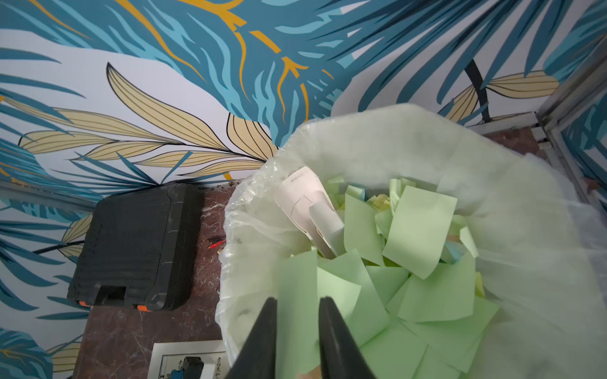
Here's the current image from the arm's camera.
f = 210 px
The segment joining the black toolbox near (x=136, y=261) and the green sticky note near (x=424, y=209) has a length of 617mm.
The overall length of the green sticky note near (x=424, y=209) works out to 74mm.
